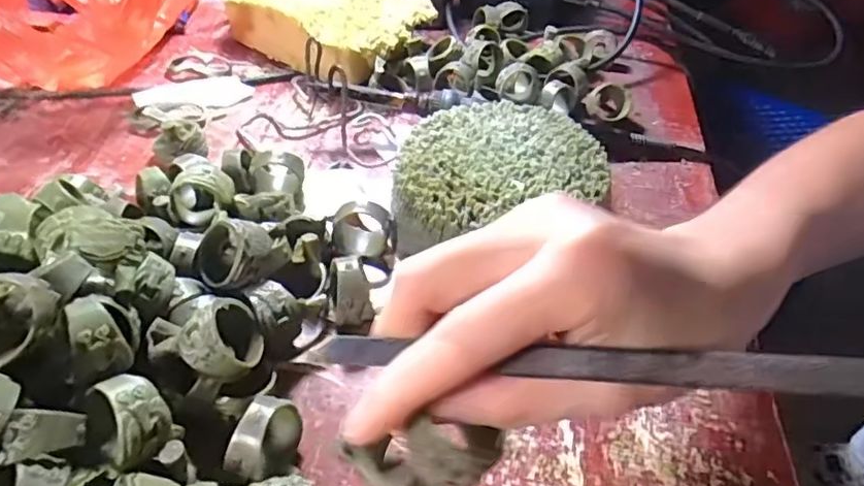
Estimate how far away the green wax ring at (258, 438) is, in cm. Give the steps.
Endpoints: (283, 398), (249, 481)
True size ≈ 3.1 cm
Apparent size = √((283 − 249)² + (481 − 398)²) = 90 px
Focal length ≈ 620 px
Depth = focal length × true size ÷ apparent size = 620 × 3.1 ÷ 90 = 21.4 cm
